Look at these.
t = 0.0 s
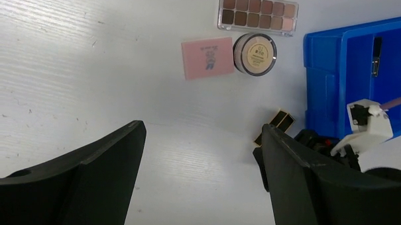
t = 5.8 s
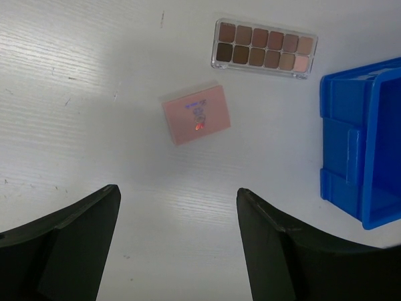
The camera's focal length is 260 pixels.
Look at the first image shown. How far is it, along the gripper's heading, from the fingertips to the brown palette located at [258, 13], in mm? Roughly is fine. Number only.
260
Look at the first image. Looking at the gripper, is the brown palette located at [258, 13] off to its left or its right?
right
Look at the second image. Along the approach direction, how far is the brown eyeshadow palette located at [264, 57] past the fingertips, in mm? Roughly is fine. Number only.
213
